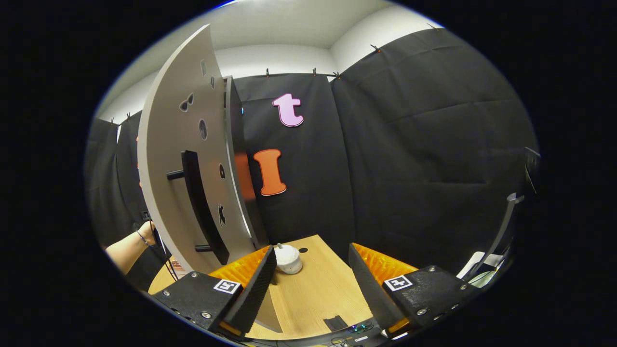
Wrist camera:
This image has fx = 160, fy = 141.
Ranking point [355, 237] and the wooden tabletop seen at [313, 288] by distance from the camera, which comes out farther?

point [355, 237]

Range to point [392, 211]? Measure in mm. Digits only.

865

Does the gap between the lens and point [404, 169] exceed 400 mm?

yes

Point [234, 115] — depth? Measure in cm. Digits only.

53.6

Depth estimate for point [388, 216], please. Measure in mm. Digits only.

898

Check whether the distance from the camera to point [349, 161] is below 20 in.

no

